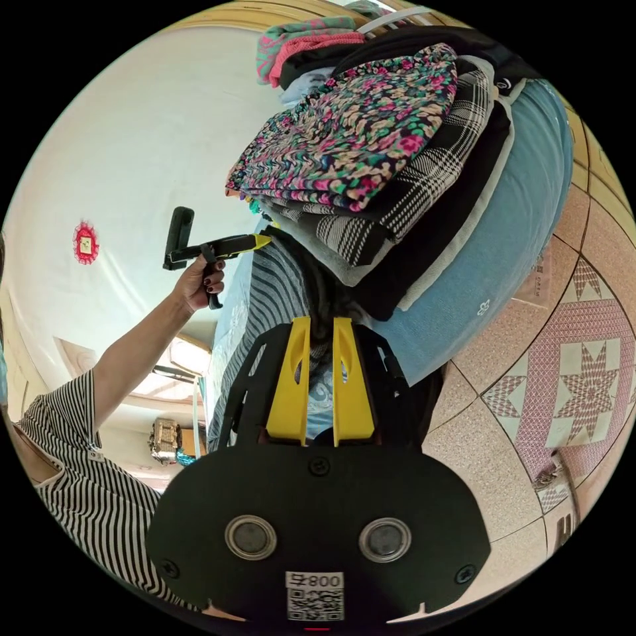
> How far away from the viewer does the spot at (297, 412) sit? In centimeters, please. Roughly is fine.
around 6 centimeters
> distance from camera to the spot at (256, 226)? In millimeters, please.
around 1030 millimeters
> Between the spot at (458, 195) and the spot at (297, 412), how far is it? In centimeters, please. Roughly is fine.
around 22 centimeters
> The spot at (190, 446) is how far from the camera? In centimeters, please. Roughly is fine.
around 182 centimeters
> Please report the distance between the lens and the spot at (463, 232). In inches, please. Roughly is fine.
around 6 inches
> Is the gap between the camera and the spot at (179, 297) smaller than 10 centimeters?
no
